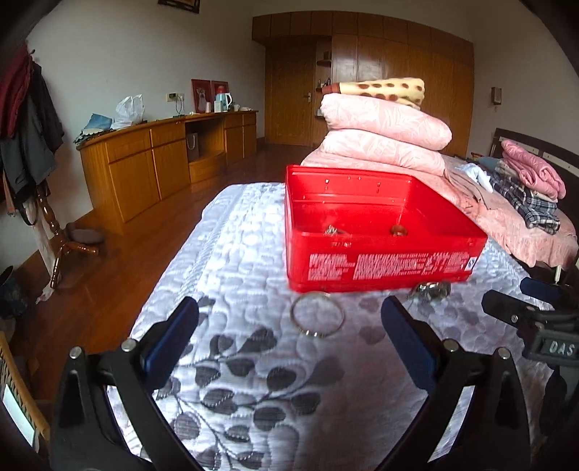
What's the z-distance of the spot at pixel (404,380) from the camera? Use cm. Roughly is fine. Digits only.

13

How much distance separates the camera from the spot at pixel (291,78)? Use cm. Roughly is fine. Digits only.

325

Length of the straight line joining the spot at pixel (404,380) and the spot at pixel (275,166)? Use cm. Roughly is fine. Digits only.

260

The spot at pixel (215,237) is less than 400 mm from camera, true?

yes

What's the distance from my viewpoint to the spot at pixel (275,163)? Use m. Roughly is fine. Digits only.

2.63

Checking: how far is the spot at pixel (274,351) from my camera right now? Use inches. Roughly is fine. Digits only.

6

